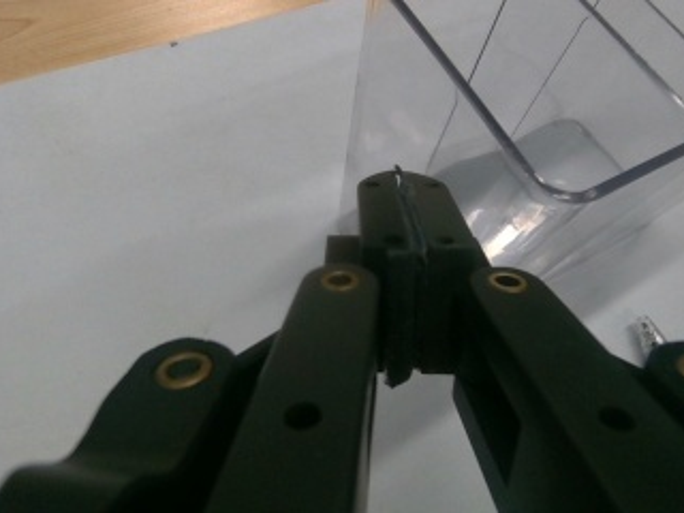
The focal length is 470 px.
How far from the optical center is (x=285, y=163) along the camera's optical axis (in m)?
0.186

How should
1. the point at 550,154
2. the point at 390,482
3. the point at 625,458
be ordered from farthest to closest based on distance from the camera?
the point at 550,154, the point at 390,482, the point at 625,458

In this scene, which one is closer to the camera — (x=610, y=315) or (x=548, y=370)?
(x=548, y=370)

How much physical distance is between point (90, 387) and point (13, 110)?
117 millimetres

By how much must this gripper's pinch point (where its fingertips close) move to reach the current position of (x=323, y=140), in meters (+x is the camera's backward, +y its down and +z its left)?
(-0.085, -0.043, 0.018)

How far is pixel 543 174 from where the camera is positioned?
19.4 cm

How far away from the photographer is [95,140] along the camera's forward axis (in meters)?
0.183

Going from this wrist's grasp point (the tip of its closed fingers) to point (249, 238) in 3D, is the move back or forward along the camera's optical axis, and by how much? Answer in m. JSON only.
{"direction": "forward", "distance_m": 0.064}

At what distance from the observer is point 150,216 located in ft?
0.562

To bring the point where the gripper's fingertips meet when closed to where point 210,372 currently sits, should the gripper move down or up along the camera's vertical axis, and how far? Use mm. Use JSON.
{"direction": "down", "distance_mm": 21}

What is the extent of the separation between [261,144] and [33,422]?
121 millimetres

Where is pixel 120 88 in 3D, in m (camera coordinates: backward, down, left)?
(-0.195, -0.069, 0.091)

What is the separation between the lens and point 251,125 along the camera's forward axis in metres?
0.193

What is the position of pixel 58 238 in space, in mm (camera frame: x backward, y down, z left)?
(-165, -6, 98)

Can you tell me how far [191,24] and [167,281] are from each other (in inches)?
5.93

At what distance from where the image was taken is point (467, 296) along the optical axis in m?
0.080

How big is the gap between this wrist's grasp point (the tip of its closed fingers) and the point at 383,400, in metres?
0.067

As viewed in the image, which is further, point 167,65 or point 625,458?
point 167,65

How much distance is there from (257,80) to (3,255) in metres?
0.116

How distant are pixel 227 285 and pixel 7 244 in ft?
0.248

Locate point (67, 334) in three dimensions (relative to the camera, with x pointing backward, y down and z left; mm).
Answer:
(-152, 25, 87)

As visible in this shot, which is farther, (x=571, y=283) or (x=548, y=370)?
(x=571, y=283)

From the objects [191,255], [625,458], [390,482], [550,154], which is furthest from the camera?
[550,154]

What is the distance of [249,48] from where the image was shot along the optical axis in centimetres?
21.0

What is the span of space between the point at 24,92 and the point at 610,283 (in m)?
0.243

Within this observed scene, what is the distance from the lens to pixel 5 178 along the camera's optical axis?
173mm

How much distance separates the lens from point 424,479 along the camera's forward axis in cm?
14.1
